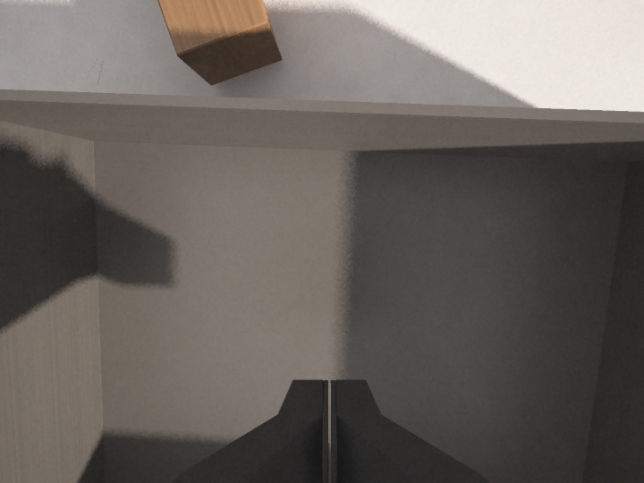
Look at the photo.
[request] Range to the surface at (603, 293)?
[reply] About 16 cm.
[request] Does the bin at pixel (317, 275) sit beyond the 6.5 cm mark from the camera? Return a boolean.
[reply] True
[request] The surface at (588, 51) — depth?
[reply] About 15 cm.
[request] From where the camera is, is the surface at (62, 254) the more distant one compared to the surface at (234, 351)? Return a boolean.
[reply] False
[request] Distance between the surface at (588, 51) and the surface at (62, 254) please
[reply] About 22 cm.
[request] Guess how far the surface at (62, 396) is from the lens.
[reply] About 14 cm.
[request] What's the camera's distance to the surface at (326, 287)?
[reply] About 16 cm.
